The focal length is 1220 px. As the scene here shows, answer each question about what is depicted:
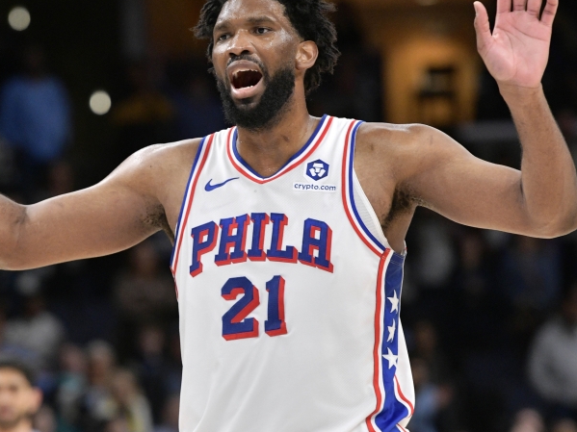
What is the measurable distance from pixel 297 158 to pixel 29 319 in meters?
8.56

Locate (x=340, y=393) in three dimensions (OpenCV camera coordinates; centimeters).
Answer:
(16, 53, 370)

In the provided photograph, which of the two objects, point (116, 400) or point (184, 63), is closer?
point (116, 400)

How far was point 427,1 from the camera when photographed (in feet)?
73.8

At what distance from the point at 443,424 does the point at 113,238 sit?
27.3 feet

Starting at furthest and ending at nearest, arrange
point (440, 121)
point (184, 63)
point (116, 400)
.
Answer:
1. point (440, 121)
2. point (184, 63)
3. point (116, 400)

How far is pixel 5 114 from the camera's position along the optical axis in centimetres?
1404

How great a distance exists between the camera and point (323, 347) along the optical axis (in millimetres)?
3691

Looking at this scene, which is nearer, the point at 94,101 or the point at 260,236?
the point at 260,236

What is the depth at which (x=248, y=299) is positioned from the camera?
3740mm

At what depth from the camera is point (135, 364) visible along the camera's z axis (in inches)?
474

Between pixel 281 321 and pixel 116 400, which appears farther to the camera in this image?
pixel 116 400

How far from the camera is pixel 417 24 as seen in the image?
22.9 metres

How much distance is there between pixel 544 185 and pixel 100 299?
10698 millimetres

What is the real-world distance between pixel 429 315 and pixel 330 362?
9.93 metres

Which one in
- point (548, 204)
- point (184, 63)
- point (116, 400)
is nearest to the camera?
point (548, 204)

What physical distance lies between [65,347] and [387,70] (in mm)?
11797

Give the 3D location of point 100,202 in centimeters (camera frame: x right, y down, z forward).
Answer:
(-64, -5, 413)

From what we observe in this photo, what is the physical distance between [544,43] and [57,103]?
433 inches

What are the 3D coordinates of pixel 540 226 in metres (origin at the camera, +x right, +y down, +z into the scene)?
(0.74, 0.03, 3.61)

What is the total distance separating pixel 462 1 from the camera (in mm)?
22238

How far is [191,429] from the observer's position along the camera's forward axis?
3.82 metres

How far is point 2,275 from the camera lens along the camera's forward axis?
12661 mm
